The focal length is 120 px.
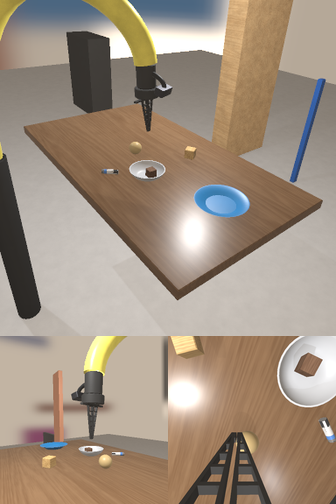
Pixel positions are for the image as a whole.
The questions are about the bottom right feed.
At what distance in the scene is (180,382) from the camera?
212 millimetres

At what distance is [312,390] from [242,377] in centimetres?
12.5

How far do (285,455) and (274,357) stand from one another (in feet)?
0.62

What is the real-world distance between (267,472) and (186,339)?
281 millimetres

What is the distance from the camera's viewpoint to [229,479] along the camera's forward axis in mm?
270

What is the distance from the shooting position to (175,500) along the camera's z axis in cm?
28.2

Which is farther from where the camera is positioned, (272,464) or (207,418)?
(272,464)

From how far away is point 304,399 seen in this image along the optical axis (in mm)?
215

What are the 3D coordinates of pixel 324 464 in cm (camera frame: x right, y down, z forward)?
(15.5, 9.5, 26.7)

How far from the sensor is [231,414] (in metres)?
0.23

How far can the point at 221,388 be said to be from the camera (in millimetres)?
218

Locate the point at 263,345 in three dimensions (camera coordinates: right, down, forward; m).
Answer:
(0.019, -0.123, 0.202)

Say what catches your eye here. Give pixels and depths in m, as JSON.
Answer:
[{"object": "bowl", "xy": [324, 376], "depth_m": 0.214}, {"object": "ball", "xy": [250, 441], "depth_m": 0.205}, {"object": "battery", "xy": [327, 430], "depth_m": 0.231}, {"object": "cube", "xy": [187, 346], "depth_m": 0.170}, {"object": "block", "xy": [308, 365], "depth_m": 0.186}]

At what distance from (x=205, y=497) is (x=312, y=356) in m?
0.35

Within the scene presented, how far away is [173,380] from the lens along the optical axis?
211mm

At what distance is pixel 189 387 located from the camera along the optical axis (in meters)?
0.21
